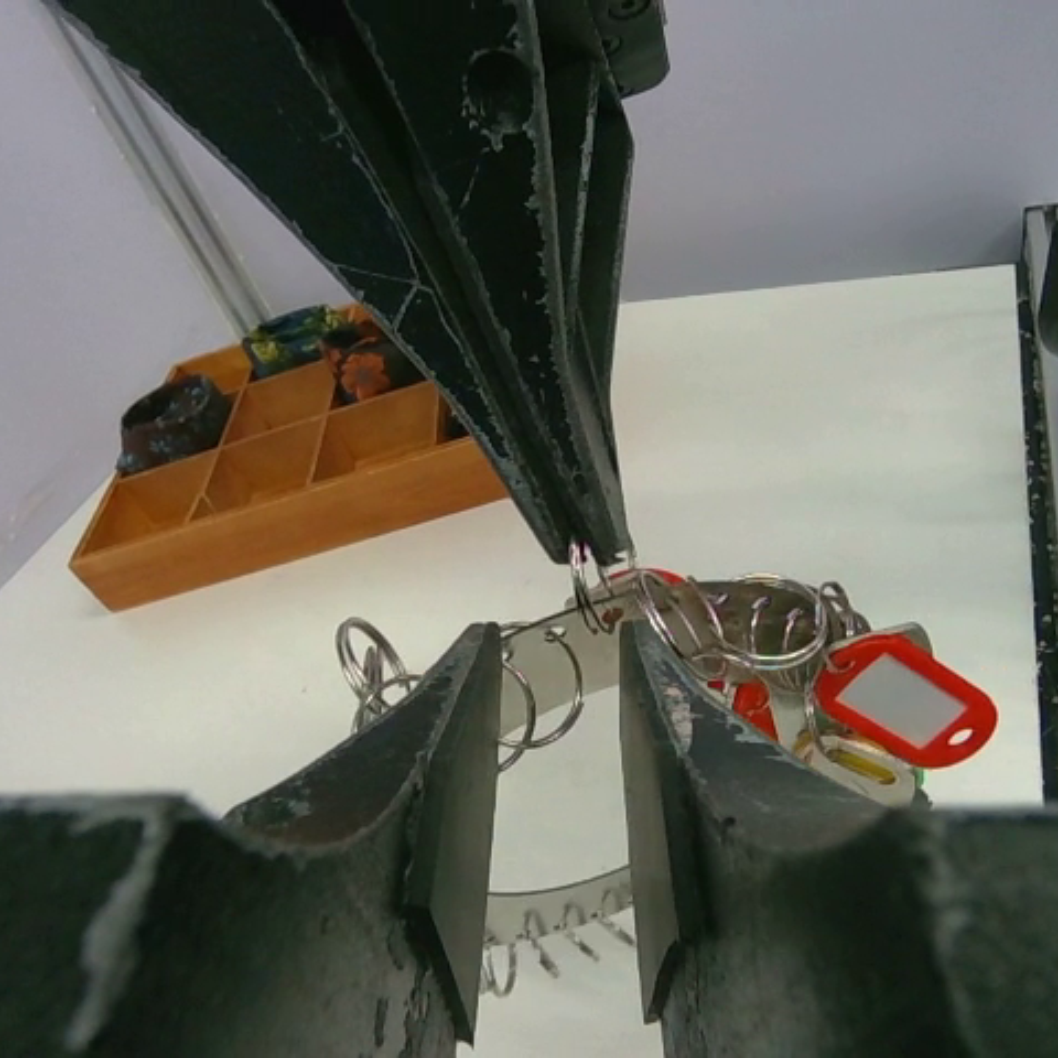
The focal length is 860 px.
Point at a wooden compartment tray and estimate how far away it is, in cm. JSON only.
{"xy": [329, 457], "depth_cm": 58.1}
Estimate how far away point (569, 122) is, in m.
0.133
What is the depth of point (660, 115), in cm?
64.3
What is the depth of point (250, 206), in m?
0.821
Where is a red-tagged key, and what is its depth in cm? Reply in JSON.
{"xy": [882, 688], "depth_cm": 17.0}
